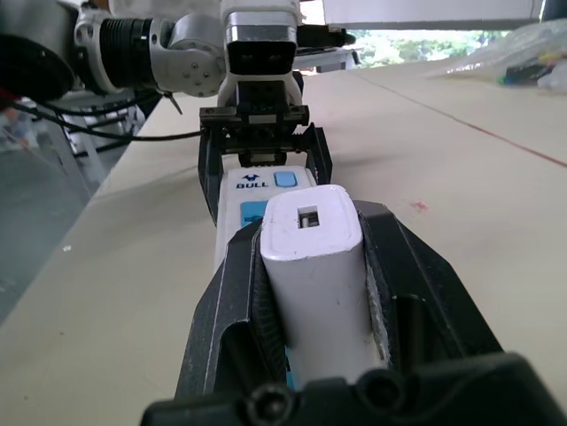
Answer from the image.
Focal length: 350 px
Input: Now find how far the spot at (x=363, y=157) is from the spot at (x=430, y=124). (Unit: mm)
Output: 126 mm.
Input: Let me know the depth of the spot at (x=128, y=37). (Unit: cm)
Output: 28.1 cm.
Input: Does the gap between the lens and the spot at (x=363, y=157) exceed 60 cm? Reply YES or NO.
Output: NO.
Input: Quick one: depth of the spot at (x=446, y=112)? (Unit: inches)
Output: 17.0 in.
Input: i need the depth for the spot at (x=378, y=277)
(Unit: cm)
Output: 6.6 cm.
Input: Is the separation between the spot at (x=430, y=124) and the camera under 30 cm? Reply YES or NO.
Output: NO.
